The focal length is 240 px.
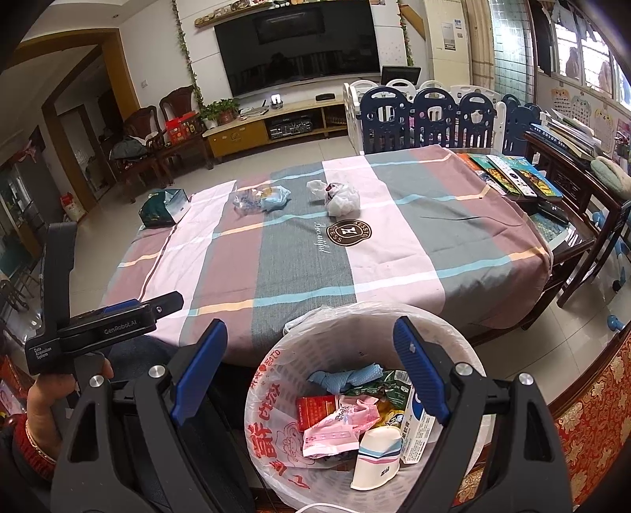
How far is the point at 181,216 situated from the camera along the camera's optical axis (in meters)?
0.620

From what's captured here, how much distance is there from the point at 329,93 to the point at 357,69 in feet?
1.516

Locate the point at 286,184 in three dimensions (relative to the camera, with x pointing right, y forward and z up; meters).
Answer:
(-0.070, 0.634, 0.192)

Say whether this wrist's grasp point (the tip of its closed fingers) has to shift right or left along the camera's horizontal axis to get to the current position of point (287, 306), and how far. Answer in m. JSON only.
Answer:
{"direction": "left", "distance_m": 0.038}

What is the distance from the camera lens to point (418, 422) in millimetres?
253

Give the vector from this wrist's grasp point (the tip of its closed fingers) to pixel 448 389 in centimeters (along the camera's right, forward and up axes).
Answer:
(4.9, -6.0, -1.3)

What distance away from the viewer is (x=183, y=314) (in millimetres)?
366

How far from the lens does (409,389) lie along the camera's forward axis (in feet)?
0.994

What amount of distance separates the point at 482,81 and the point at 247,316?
3.150 metres

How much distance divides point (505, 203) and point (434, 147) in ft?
1.221

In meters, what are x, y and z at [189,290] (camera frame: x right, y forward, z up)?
(-0.228, 0.408, -0.063)

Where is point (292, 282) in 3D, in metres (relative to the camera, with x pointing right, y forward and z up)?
(-0.033, 0.383, -0.042)

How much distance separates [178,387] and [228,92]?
2975mm

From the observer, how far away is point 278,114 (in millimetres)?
2061

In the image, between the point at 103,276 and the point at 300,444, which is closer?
the point at 300,444

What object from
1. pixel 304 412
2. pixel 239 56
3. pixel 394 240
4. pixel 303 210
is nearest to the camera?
pixel 304 412

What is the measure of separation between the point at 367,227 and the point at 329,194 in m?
0.098

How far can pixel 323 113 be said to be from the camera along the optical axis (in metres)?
2.133

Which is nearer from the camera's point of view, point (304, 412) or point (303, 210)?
point (304, 412)

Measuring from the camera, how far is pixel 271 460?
0.196 meters

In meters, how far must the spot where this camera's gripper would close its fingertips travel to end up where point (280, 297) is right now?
0.242

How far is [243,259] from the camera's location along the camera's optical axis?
0.445m

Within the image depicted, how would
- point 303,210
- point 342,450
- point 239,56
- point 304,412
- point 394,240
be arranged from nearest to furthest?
point 342,450
point 304,412
point 394,240
point 303,210
point 239,56

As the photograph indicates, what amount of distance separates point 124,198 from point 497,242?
3853 millimetres

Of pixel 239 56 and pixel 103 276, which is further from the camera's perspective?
pixel 239 56

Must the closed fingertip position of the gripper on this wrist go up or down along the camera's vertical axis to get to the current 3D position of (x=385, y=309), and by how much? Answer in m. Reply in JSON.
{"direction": "down", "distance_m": 0.031}

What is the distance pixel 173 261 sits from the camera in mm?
483
